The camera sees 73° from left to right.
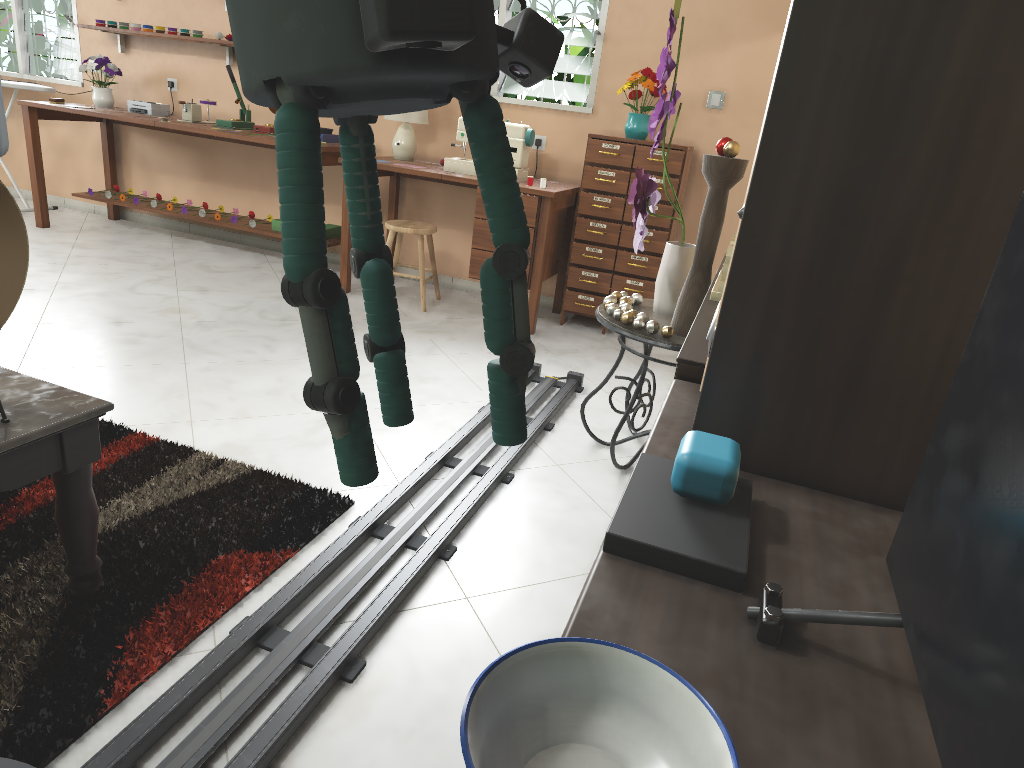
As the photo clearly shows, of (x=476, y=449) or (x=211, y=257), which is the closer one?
(x=476, y=449)

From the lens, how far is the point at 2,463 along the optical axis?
4.103 ft

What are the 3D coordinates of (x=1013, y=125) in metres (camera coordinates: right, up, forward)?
(0.444, 0.229, 0.618)

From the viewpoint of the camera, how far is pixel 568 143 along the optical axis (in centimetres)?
400.5

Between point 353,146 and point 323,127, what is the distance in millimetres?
4598

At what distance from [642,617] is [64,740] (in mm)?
1156

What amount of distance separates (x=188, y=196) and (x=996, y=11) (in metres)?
5.293

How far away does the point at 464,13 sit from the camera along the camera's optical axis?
217 mm

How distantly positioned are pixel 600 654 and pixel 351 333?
0.267 meters

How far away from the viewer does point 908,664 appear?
52.4 cm

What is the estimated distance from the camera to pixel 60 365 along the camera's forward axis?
266.0 cm

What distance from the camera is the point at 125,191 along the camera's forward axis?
17.023ft

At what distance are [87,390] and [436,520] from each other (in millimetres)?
1440

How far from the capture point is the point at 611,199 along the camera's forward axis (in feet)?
12.117

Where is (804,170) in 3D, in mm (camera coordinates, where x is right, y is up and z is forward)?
(287, 209, 684)

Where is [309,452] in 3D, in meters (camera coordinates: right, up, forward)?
(-0.657, -0.222, 2.263)

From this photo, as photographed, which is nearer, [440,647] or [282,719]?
[282,719]

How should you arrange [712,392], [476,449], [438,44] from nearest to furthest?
1. [438,44]
2. [712,392]
3. [476,449]

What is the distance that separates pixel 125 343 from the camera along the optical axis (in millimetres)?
2949

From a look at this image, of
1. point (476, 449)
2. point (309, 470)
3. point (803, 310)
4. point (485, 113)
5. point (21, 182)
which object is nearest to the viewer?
point (485, 113)

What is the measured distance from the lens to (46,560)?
159.9 centimetres

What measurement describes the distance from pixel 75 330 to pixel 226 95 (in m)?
2.357

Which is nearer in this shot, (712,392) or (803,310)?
(803,310)
